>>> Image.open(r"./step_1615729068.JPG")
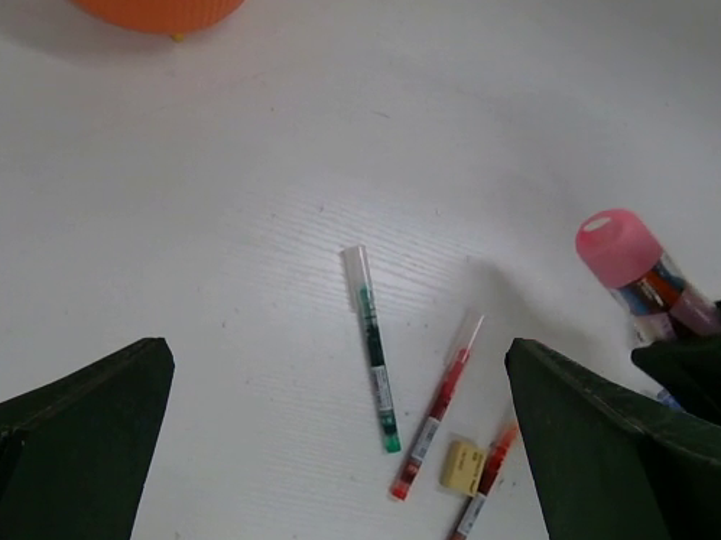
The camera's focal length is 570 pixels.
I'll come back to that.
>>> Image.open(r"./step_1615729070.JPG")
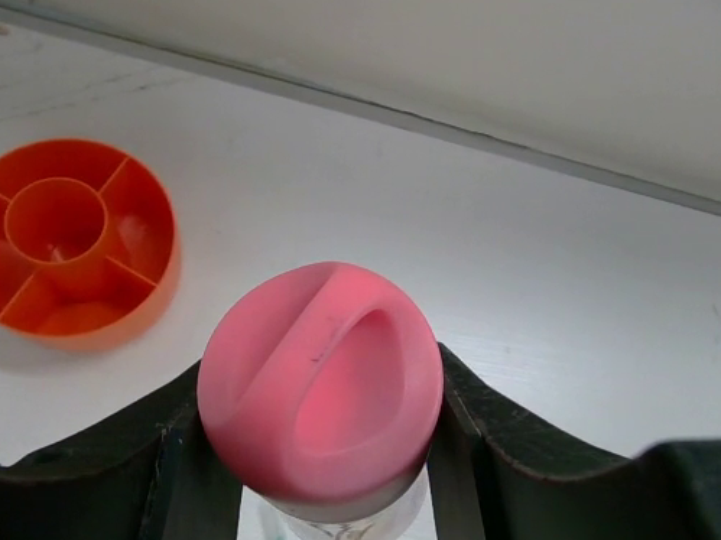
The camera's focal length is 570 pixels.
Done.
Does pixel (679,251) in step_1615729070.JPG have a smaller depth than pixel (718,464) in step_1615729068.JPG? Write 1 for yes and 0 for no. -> 0
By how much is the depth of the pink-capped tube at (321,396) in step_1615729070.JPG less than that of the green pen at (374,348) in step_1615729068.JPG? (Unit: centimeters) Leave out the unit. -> 29
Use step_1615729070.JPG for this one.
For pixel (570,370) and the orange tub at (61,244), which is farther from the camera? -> pixel (570,370)
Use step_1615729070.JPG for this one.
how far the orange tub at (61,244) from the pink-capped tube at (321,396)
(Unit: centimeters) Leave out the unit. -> 40
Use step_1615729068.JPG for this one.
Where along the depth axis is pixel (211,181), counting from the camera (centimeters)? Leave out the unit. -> 37
